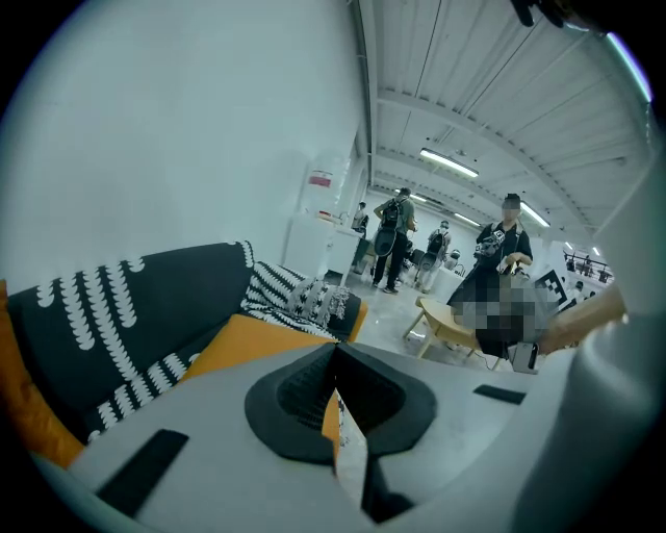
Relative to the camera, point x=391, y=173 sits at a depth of 4.31 meters.
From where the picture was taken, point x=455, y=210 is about 4.11 meters away.
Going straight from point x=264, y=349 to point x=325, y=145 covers 1.54 meters.
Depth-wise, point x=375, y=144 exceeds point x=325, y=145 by 1.60 meters.
